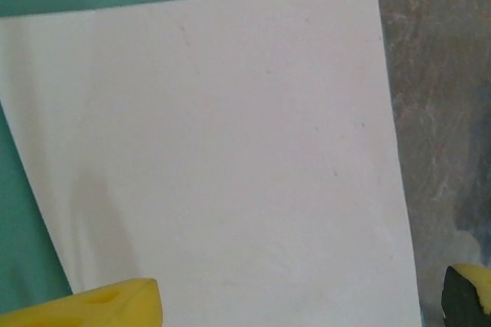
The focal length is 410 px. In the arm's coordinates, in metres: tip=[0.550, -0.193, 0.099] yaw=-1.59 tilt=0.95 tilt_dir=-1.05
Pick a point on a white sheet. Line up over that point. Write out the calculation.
White sheet: at (206, 140)
Spot straight below the gripper: (135, 232)
Gap right in the picture ≈ 0.030 m
Gap up in the picture ≈ 0.031 m
Picture right, in the arm's axes = (cos(yaw), sin(yaw)) = (cos(-1.59), sin(-1.59)) = (-0.019, -1.000)
Picture up, in the arm's axes = (-sin(yaw), cos(yaw)) = (1.000, -0.019)
Move = gap right × picture right + gap up × picture up = 0.030 × (-0.019, -1.000) + 0.031 × (1.000, -0.019) = (0.030, -0.031) m
Target = tip + move = (0.550, -0.193) + (0.030, -0.031) = (0.580, -0.224) m
Distance to move = √(0.030² + (-0.031)²) = 0.043 m
Lined up before the move (within 0.02 m)? 0.043 ≥ 0.02, so no
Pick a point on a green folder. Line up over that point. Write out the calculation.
Green folder: at (13, 267)
Spot straight below the gripper: (135, 232)
Gap right in the picture ≈ -0.037 m
Gap up in the picture ≈ -0.003 m
Picture right, in the arm's axes = (cos(yaw), sin(yaw)) = (cos(-1.59), sin(-1.59)) = (-0.019, -1.000)
Picture up, in the arm's axes = (-sin(yaw), cos(yaw)) = (1.000, -0.019)
Move = gap right × picture right + gap up × picture up = -0.037 × (-0.019, -1.000) + (-0.003) × (1.000, -0.019) = (-0.002, 0.037) m
Target = tip + move = (0.550, -0.193) + (-0.002, 0.037) = (0.548, -0.156) m
Distance to move = √((-0.002)² + 0.037²) = 0.037 m
Lined up before the move (within 0.02 m)? 0.037 ≥ 0.02, so no
